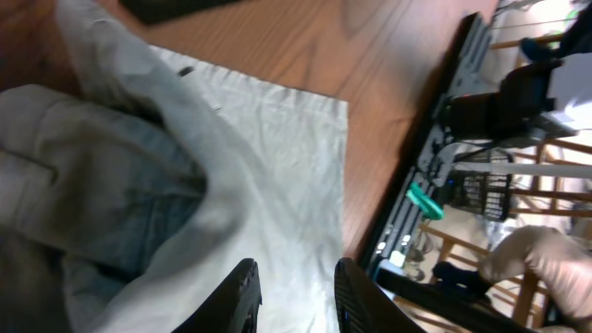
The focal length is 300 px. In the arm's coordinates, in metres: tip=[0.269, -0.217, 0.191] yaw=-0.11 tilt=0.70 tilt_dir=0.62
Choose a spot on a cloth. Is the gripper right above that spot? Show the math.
Cloth: at (169, 184)
Where the gripper would land: (182, 206)
Error right in the picture ≈ -0.009 m
Error up in the picture ≈ 0.017 m
Picture right, in the arm's axes = (cos(yaw), sin(yaw)) = (cos(-0.11), sin(-0.11)) = (0.994, -0.110)
Picture up, in the arm's axes = (-sin(yaw), cos(yaw)) = (0.110, 0.994)
Move = error right × picture right + error up × picture up = -0.009 × (0.994, -0.110) + 0.017 × (0.110, 0.994) = (-0.007, 0.018) m
New position = tip + move = (0.269, -0.217) + (-0.007, 0.018) = (0.262, -0.199) m
Length of the move = √((-0.007)² + 0.018²) = 0.019 m
Lined up (within 0.02 m)? 0.019 < 0.02, so yes
